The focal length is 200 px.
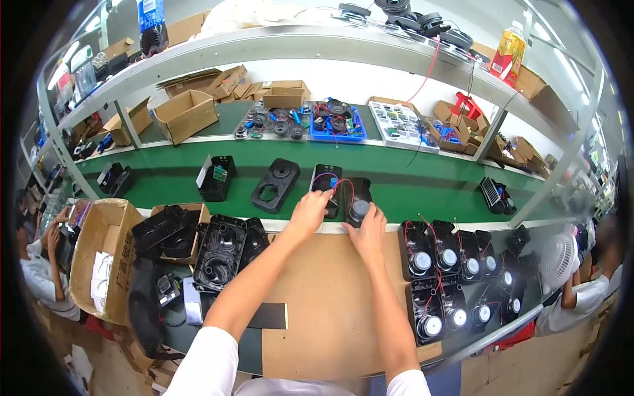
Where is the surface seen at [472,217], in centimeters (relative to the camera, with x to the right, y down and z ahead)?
(79.4, 10.0, 85.9)

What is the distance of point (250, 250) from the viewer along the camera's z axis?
52.6 centimetres

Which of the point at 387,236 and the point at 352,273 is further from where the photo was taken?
the point at 387,236

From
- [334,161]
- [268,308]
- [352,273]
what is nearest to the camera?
[268,308]

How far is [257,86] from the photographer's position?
202.5 cm

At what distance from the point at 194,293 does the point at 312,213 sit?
358 mm

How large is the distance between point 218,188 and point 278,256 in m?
0.38

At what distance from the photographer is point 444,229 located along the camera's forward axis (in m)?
0.58

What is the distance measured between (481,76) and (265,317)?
0.69m

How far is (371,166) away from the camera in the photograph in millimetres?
833

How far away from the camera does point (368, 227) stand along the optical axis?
0.47 m

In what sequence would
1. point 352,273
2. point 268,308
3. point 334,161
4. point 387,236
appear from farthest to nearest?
point 334,161 → point 387,236 → point 352,273 → point 268,308

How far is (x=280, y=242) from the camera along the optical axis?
0.40 m

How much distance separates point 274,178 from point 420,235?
48.2 centimetres

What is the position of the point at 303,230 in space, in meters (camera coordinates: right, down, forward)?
(-0.042, 0.067, 0.428)

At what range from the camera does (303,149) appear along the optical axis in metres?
0.84

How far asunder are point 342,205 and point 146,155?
1.17 meters

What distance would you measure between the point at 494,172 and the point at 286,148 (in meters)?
1.30

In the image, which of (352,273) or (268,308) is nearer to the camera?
(268,308)

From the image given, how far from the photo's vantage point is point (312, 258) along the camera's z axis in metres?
0.51

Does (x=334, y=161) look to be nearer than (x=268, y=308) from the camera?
No

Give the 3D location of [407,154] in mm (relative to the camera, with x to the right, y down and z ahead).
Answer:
(389, -209, 866)

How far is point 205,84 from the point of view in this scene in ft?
6.13
